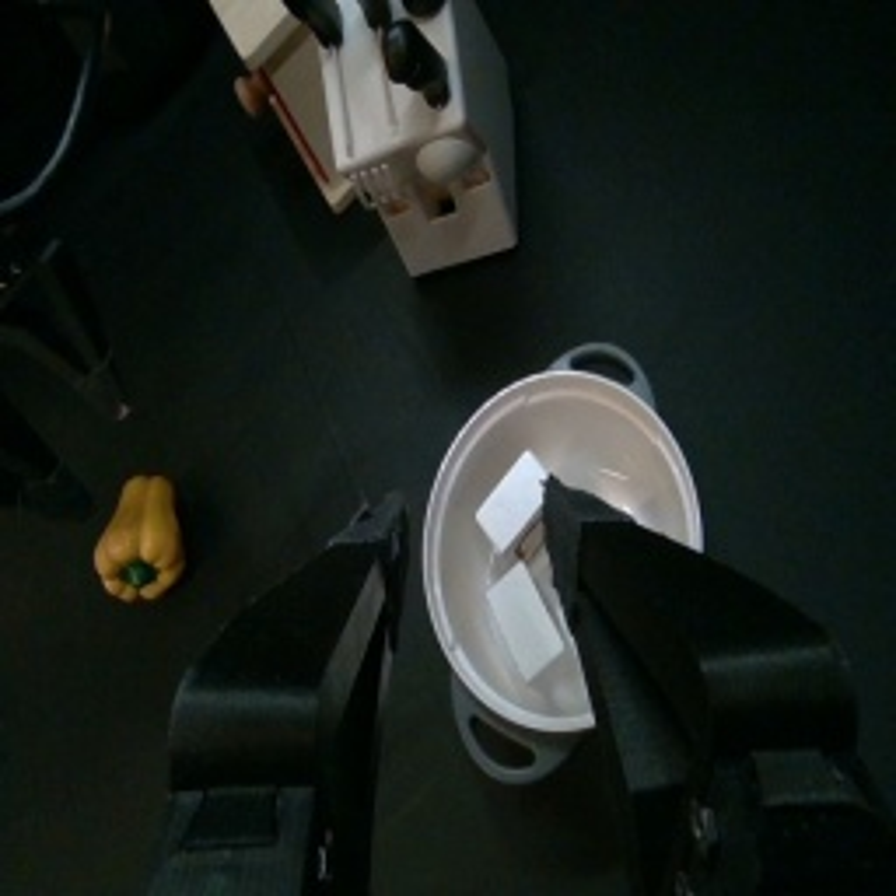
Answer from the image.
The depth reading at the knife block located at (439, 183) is 28.3 centimeters.
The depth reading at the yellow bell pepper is 34.1 centimeters.
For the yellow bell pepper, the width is 5.1 centimeters.
